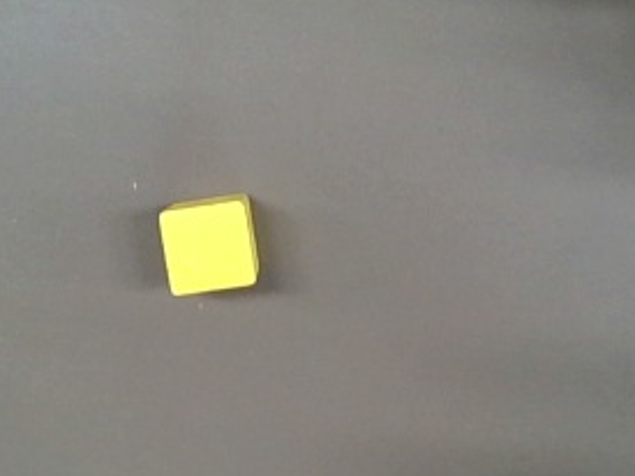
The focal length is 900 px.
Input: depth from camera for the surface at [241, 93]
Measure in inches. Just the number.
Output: 21
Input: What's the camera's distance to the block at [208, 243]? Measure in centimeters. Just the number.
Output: 51
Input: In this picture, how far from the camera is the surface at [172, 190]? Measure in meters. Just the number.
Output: 0.55
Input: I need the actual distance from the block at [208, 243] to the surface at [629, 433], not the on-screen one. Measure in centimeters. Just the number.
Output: 30
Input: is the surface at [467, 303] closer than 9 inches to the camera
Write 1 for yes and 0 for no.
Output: 0
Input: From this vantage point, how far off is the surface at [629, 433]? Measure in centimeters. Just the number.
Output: 58
